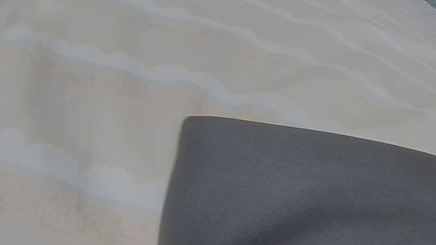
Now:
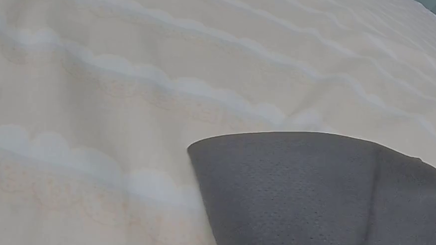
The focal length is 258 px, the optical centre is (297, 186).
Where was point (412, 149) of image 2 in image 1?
[423, 145]
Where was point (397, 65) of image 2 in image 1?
[403, 58]
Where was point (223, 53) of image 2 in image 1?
[208, 41]
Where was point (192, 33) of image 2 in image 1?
[176, 21]
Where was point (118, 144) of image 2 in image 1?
[80, 138]
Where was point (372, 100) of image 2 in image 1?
[377, 91]
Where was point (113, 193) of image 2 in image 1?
[68, 192]
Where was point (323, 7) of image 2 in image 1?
[323, 0]
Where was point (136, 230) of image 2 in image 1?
[90, 236]
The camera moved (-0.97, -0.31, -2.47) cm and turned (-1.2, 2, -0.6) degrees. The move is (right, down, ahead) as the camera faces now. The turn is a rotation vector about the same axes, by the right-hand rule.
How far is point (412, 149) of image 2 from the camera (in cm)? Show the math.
Same point in image 1: (423, 145)
Lens distortion: too large to triangulate
Estimated depth ≈ 24.0 cm
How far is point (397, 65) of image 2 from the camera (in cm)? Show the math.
Same point in image 1: (403, 58)
Lens distortion: too large to triangulate
Estimated depth ≈ 33.8 cm
